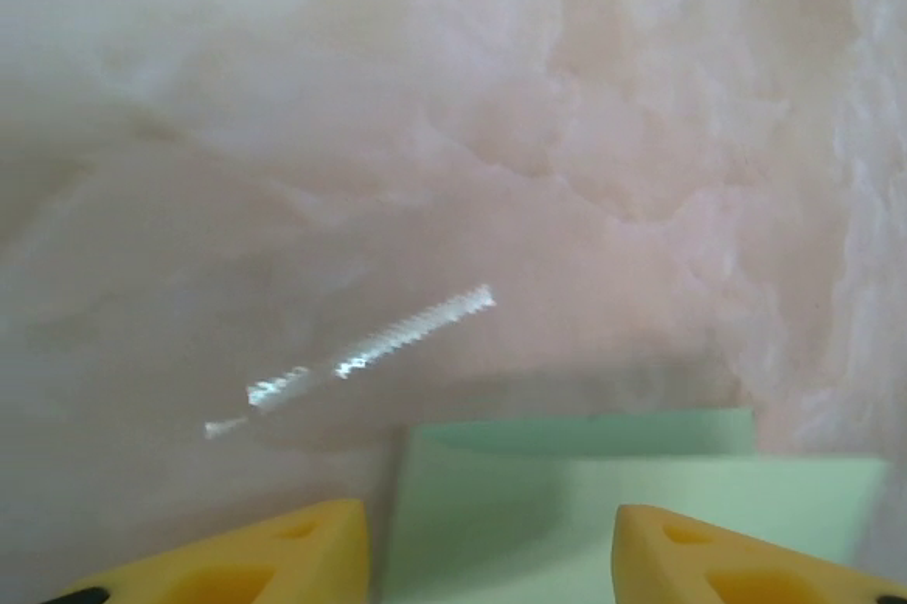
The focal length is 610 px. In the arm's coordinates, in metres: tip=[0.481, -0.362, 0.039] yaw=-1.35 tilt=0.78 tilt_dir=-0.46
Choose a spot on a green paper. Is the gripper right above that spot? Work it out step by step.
Green paper: at (499, 555)
Spot straight below the gripper: (450, 514)
Error right in the image: about 0.011 m
Error up in the image: about -0.008 m
Image right, in the arm's axes = (cos(yaw), sin(yaw)) = (cos(-1.35), sin(-1.35)) = (0.219, -0.976)
Image up, in the arm's axes = (-sin(yaw), cos(yaw)) = (0.976, 0.219)
Move = error right * image right + error up * image up = 0.011 * (0.219, -0.976) + (-0.008) * (0.976, 0.219) = (-0.005, -0.012) m
Goal = tip + move = (0.481, -0.362) + (-0.005, -0.012) = (0.476, -0.374) m
Distance to move = sqrt((-0.005)^2 + (-0.012)^2) = 0.013 m
Lined up (within 0.02 m)? 0.013 < 0.02, so yes
